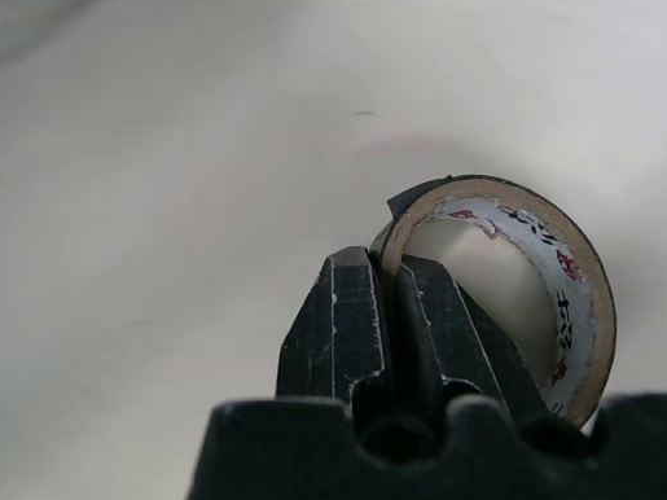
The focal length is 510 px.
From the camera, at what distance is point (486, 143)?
105 millimetres

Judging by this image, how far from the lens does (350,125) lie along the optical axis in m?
0.109

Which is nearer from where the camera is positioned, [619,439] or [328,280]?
[619,439]

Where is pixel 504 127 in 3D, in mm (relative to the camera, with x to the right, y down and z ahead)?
(36, -26, 106)

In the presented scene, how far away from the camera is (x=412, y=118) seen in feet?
0.356

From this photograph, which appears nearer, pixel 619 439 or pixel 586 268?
pixel 619 439

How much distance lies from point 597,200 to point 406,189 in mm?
38

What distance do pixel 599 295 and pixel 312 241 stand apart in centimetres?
5.6

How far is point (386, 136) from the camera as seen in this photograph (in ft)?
0.353

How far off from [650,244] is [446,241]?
40 millimetres

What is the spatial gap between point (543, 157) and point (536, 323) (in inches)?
1.38

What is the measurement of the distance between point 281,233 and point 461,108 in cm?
4.6

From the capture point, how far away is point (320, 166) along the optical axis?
10.7 centimetres

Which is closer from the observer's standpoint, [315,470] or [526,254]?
[315,470]

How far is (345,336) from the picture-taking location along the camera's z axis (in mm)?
69

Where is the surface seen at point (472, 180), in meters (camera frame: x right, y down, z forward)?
(0.028, -0.014, 0.105)

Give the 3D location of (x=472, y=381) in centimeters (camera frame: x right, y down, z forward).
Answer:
(1.7, 1.6, 6.1)

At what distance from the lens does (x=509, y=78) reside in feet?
0.361

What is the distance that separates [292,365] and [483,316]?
3.1 cm

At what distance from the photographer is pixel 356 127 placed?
0.109 metres

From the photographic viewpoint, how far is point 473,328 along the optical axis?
0.072 meters
